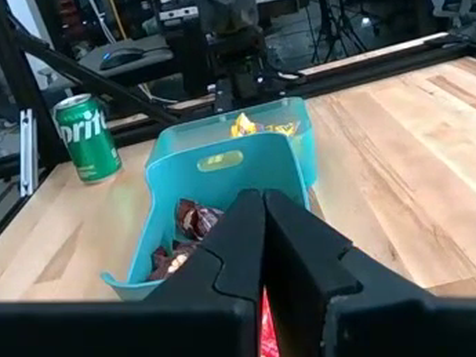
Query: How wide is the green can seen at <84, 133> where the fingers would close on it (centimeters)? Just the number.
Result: 6.1
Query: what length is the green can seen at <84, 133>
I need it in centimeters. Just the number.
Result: 12.4
